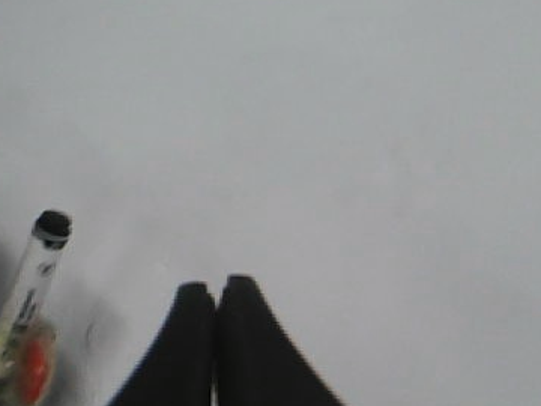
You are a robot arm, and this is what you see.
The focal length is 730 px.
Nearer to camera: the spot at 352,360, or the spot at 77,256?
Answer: The spot at 352,360
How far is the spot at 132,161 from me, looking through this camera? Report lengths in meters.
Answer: 0.394 m
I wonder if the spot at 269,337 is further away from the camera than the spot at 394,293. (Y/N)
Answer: N
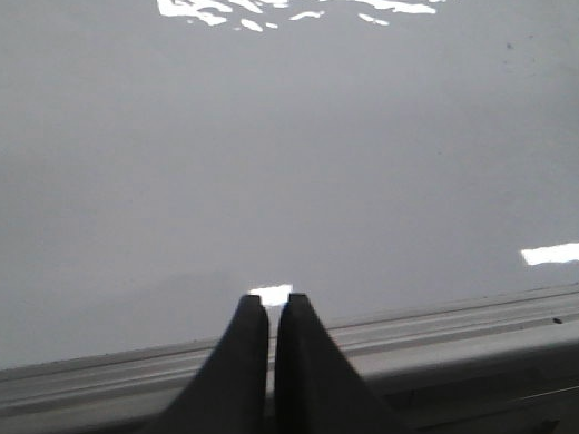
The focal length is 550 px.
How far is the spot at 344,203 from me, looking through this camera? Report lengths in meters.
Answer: 0.182 m
